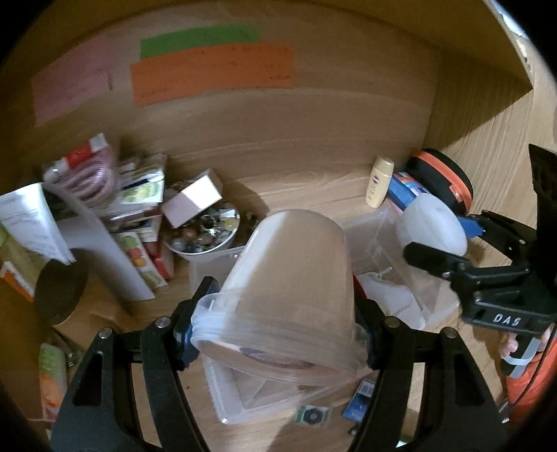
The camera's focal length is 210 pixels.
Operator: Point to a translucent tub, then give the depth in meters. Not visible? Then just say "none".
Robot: (289,278), 0.070 metres
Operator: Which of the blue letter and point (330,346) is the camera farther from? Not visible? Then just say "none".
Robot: none
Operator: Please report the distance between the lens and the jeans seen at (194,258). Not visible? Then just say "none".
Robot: none
